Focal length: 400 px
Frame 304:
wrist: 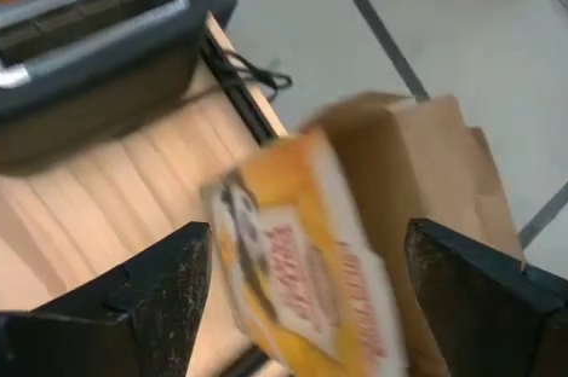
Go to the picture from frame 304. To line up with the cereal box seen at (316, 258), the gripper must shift right.
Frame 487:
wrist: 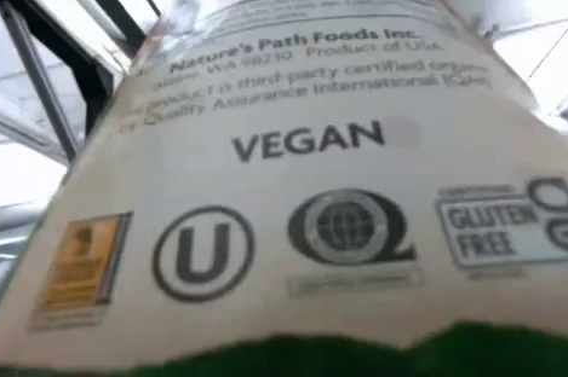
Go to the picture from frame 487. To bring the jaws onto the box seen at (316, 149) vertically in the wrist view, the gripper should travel 3.5 cm up.
